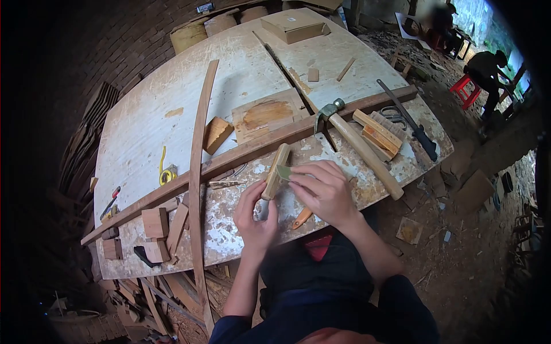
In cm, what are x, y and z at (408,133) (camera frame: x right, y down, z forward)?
(41.4, -14.2, 43.7)

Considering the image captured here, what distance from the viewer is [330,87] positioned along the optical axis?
1.747ft

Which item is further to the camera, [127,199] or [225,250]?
[127,199]

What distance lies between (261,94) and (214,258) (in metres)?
0.545

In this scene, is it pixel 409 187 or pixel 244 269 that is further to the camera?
pixel 409 187

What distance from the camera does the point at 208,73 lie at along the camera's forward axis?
0.497m

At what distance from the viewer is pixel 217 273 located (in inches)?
46.16

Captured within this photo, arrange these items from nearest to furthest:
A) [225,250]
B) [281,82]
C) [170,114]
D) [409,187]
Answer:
1. [225,250]
2. [281,82]
3. [170,114]
4. [409,187]

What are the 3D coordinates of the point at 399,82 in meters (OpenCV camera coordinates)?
(0.481, -0.379, 0.503)

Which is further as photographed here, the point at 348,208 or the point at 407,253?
the point at 407,253

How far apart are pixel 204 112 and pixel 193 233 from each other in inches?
14.03

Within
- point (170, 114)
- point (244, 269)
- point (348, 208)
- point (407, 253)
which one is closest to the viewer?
point (348, 208)

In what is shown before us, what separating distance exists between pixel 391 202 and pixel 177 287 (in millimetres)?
1855

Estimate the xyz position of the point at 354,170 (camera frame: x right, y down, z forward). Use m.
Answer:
(0.198, -0.019, 0.432)

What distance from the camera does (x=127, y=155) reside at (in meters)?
0.649

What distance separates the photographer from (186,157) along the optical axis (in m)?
0.543

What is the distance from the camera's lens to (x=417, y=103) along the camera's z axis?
1.525ft

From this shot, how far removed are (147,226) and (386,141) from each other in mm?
757

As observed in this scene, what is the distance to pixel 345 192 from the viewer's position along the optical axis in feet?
0.972

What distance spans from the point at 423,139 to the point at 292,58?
1.928ft

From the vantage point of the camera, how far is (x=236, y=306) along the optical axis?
35.6cm

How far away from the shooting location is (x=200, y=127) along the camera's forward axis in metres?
0.467

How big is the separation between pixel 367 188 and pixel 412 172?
167 millimetres
